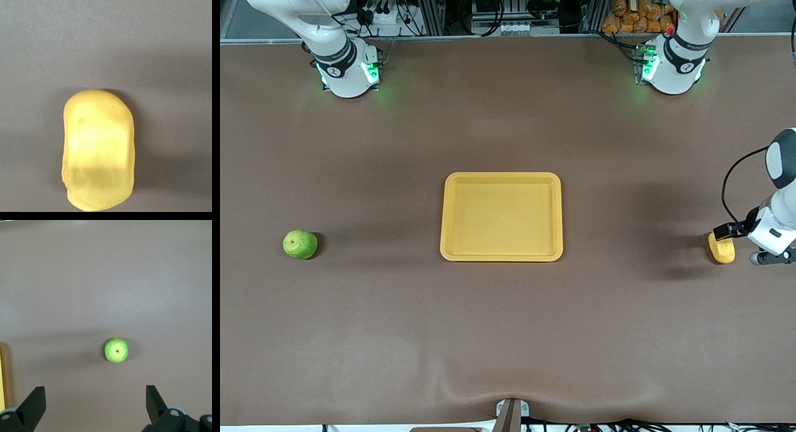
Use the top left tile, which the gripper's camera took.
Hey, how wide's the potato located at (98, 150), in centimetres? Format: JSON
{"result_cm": 4.8}
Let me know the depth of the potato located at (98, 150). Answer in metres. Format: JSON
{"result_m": 0.207}
